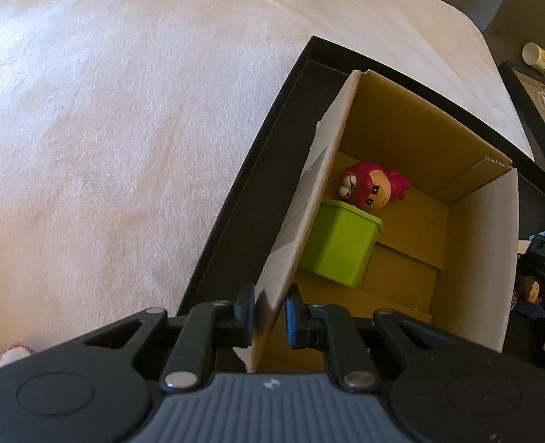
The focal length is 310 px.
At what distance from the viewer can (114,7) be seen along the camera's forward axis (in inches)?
11.23

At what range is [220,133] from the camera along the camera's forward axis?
9.77 inches

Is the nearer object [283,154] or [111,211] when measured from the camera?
[111,211]

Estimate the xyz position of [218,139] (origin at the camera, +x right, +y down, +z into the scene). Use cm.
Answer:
(-4.5, -6.8, 24.6)

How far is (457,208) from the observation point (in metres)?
0.234

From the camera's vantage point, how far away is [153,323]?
0.257 feet

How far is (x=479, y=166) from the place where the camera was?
19.5cm

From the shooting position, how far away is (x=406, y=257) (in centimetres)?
23.1

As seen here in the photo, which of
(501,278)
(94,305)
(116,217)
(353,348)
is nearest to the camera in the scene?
(353,348)

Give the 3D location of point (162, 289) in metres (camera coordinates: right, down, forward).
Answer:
(-0.078, 0.048, 0.202)

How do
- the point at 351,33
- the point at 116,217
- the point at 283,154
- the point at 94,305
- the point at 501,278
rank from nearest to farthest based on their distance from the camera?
the point at 501,278 < the point at 94,305 < the point at 116,217 < the point at 283,154 < the point at 351,33

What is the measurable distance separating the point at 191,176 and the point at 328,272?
129 mm

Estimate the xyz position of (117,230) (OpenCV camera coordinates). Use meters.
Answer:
(-0.116, 0.007, 0.208)

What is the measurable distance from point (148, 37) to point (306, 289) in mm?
307

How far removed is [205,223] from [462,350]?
0.191 m

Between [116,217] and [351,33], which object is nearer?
[116,217]

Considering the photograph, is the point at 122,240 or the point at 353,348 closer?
the point at 353,348

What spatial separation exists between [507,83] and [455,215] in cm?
38.4

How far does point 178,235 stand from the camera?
216 millimetres

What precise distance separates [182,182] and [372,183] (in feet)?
0.468

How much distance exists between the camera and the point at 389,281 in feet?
0.732

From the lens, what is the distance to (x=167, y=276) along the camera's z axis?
20.5 centimetres

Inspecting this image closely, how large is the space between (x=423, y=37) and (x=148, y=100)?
0.375 m
